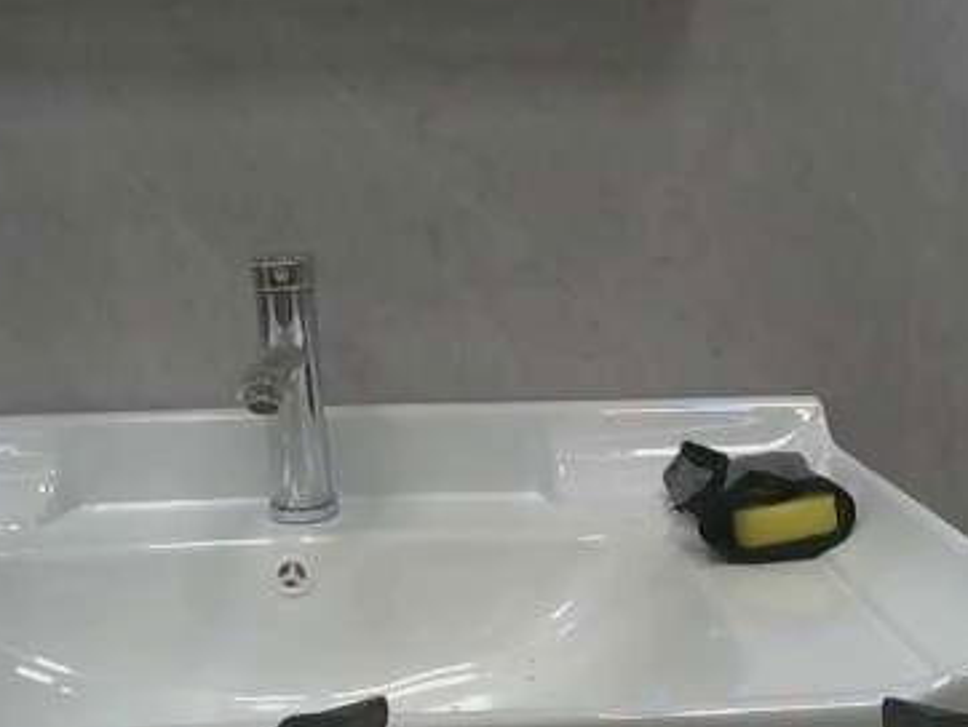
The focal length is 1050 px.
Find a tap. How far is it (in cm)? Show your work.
Position in the image: (282, 308)
Edges: (267, 258), (296, 521)
Size in the image = sqrt((296 - 267)^2 + (521 - 258)^2) = 265 px
Actual size: about 18.9 cm
Distance = focal length * actual size / size in the image = 1050 * 18.9 / 265 = 74.9 cm
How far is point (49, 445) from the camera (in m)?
0.778
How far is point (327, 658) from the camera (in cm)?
71.7
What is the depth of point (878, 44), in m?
0.795
